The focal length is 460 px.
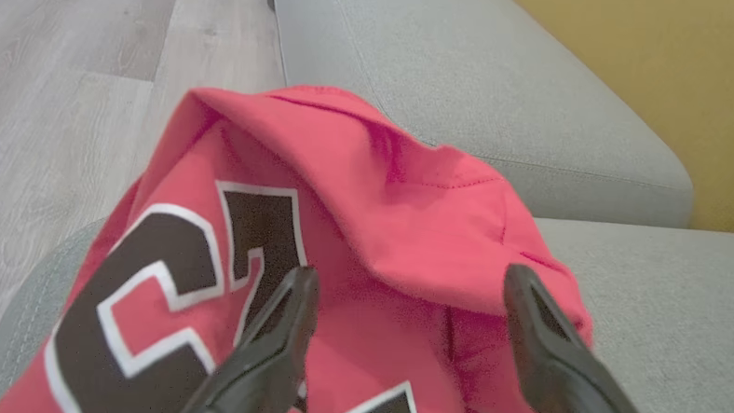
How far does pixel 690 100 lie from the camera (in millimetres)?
733

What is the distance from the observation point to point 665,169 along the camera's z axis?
2.198 ft

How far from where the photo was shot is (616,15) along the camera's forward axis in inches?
35.79

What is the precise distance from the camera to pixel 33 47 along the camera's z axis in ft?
3.406

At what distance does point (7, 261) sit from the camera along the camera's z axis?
2.141 feet

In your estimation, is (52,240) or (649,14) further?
(649,14)

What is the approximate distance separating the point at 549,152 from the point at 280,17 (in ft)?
2.812

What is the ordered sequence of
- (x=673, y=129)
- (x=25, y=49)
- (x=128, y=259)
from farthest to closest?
(x=25, y=49) → (x=673, y=129) → (x=128, y=259)

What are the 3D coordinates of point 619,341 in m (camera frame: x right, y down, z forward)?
(0.176, 0.094, 0.311)

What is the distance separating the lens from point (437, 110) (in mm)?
552

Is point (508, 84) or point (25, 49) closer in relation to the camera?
point (508, 84)

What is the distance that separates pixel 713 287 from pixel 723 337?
72mm

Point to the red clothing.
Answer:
[389,177]

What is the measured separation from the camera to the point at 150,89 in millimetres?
1048

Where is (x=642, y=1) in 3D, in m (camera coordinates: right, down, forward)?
(0.533, -0.397, 0.855)

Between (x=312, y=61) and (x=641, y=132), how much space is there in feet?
1.800

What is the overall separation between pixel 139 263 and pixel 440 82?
0.541 m

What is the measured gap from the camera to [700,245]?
1.548 feet
